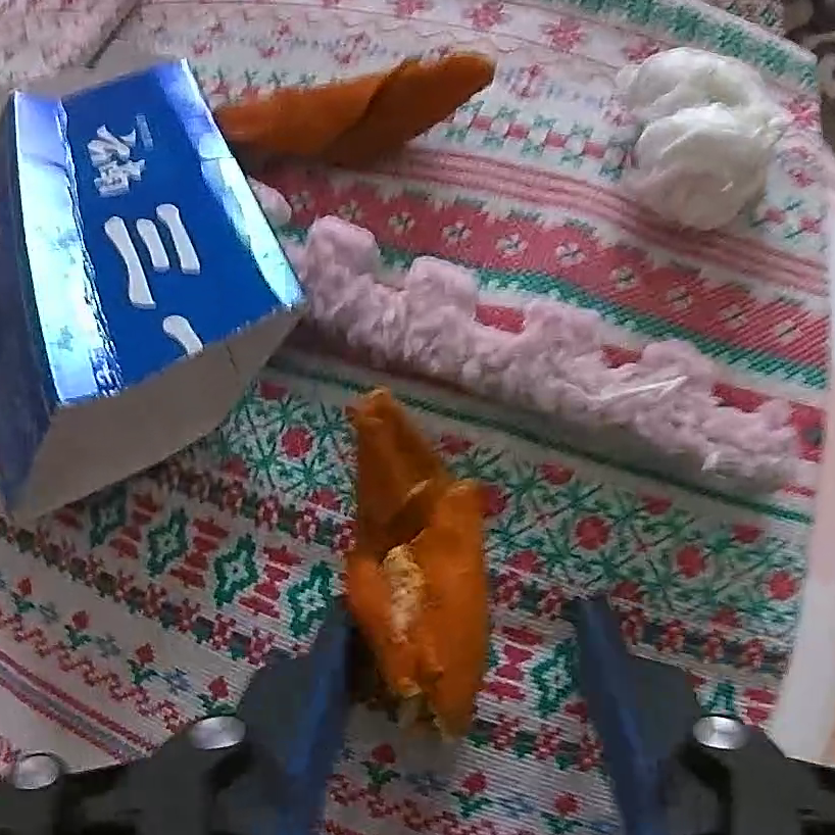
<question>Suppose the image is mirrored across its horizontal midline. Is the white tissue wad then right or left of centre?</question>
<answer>right</answer>
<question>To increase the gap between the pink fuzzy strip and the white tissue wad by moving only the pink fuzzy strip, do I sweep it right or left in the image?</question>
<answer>left</answer>
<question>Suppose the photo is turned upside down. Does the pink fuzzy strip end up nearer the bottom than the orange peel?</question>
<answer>yes</answer>
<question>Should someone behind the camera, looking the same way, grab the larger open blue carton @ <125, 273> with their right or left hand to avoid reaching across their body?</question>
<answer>left</answer>
